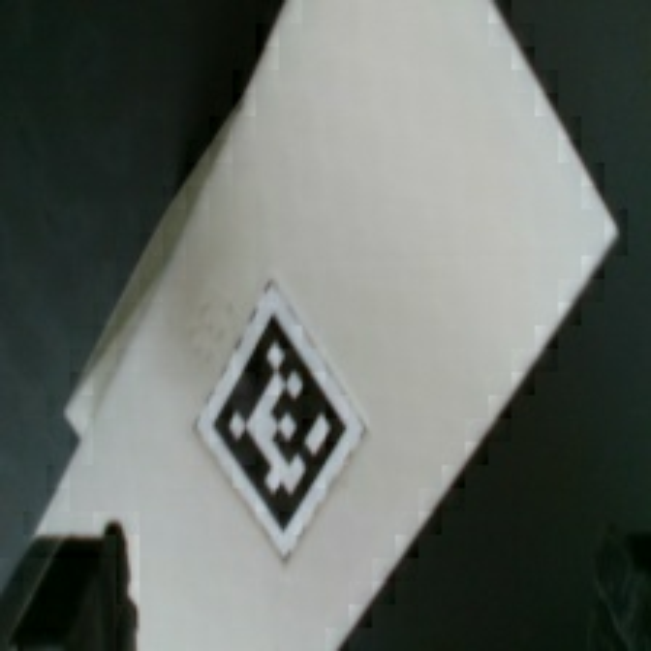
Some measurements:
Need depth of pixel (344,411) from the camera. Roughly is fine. 0.09 m.
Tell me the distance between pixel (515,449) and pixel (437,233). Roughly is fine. 0.23 m.
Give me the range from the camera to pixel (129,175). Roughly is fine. 0.25 m.
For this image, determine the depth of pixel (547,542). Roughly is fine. 0.30 m.
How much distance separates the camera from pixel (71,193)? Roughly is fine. 0.25 m.
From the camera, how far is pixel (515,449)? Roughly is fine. 0.29 m.
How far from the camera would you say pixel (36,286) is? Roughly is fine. 0.26 m.
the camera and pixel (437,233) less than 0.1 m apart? Yes.
